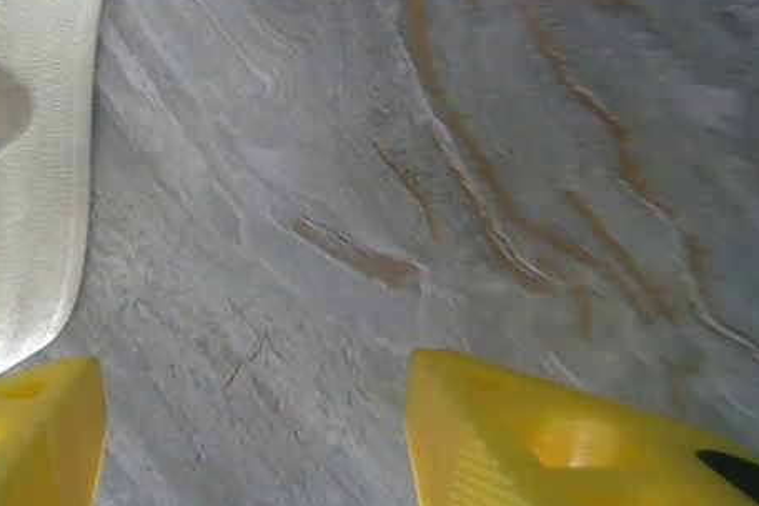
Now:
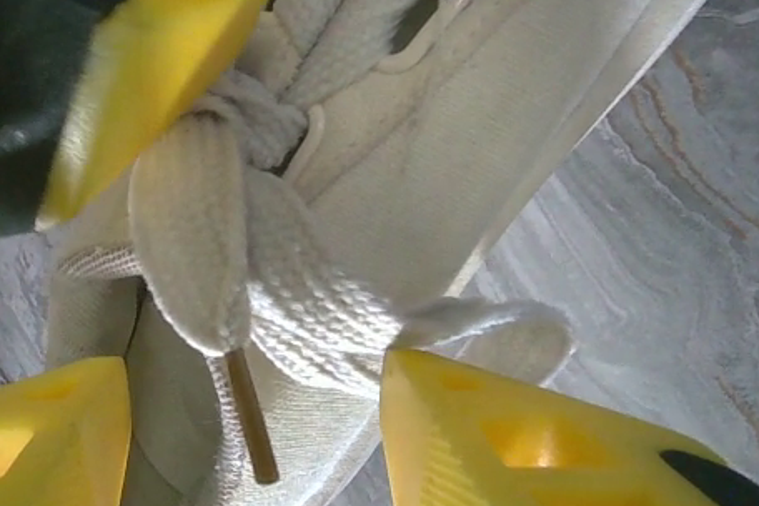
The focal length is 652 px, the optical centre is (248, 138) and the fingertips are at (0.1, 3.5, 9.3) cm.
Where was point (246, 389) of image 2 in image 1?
out of view
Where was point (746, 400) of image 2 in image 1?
[408, 167]
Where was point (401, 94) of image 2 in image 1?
out of view
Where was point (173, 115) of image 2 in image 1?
out of view
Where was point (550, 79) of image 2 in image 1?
out of view
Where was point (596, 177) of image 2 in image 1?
out of view
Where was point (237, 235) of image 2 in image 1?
out of view
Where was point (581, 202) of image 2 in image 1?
out of view
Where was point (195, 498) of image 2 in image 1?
out of view
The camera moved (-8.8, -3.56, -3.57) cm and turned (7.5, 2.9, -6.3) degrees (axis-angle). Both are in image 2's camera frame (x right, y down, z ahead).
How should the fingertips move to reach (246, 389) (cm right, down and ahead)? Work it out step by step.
Same point in image 1: out of view, so can't triangulate
Estimated depth: about 10.3 cm
Right of the camera = (x - centre x) * depth / focal length = (246 - 248) * 10.3 / 652 = 0.0 cm
Down from the camera = (y - centre y) * depth / focal length = (389 - 138) * 10.3 / 652 = 4.0 cm
From the fingertips = (right, down, depth) - fingertips = (0.0, 4.0, 10.3) - (0.1, 3.5, 9.3) = (-0.1, 0.5, 1.0) cm
Would closing now pinch that exact spot? maybe
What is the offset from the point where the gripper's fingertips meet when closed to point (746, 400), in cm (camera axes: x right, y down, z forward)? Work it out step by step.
Same point in image 1: (408, 167)
Lens distortion: small
Corrected for the turn = (408, 167) rotated by (-7.5, -2.9, 6.3) degrees = (367, 268)
Disparity in x = 367 - 746 = -379 px
Pixels from centre = 367 - 248 = 119 px
Depth = (focal length * move right - pixels from centre * move ahead) / disparity = (652 * (-8.8) - 119 * (-3.57)) / (-379) = (-5737.6 - (-424.83)) / (-379) = -5312.77 / (-379) = 14.0 cm
Right of the camera = (x - centre x) * depth / focal length = (746 - 248) * 14.0 / 652 = 10.7 cm
Down from the camera = (y - centre y) * depth / focal length = (400 - 138) * 14.0 / 652 = 5.6 cm
From the fingertips = (right, down, depth) - fingertips = (10.7, 5.6, 14.0) - (0.1, 3.5, 9.3) = (10.6, 2.1, 4.7) cm
Would closing now pinch that exact spot? no
